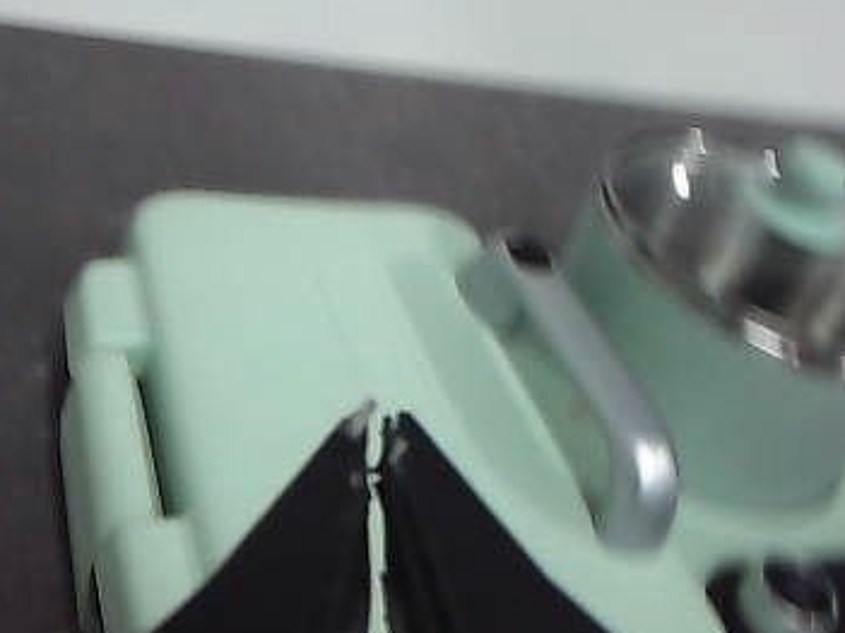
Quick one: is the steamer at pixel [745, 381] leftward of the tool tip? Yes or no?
no
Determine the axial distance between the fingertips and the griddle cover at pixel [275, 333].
around 259 mm
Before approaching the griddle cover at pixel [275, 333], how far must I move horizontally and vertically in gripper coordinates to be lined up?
left 39 mm, down 123 mm
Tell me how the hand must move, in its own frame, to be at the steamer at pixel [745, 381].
right 139 mm, down 143 mm, forward 260 mm
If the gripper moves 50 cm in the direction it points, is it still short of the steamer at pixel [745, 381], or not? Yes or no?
no
